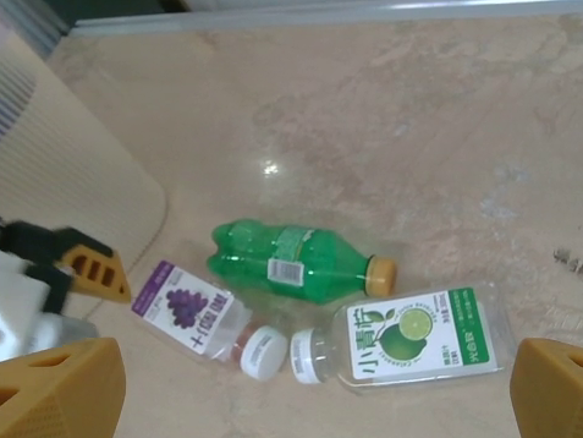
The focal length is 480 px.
Q: Which side of the grape-label bottle @ 198,313 do I put my fingers on to slide it closer to the gripper, right or left, in the camera view?
A: Left.
Q: Would 'it's to the right of the grape-label bottle @ 198,313' be a correct hint for locating the tan cap @ 383,269 in this photo?
A: Yes.
